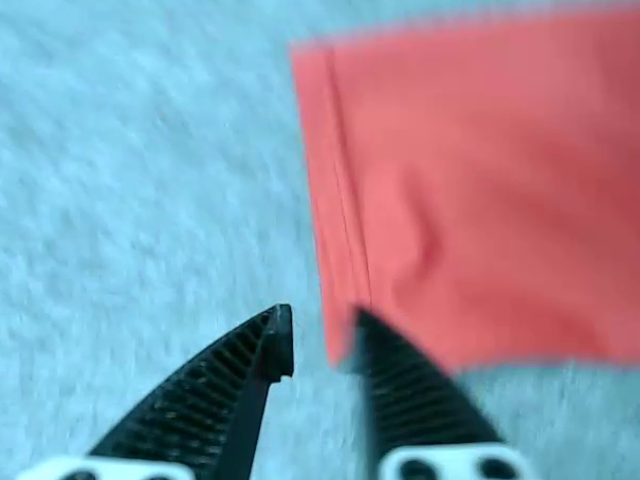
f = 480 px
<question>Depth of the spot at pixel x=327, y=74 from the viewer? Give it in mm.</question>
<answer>223 mm</answer>
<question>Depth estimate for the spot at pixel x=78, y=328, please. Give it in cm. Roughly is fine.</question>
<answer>26 cm</answer>
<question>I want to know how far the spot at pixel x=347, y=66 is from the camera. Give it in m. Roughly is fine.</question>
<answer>0.22 m</answer>
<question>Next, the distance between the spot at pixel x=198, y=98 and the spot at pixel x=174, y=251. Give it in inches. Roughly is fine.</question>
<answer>3 in</answer>
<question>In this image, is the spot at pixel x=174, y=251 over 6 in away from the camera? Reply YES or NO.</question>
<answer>YES</answer>
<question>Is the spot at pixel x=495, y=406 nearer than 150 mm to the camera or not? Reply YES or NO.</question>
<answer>NO</answer>
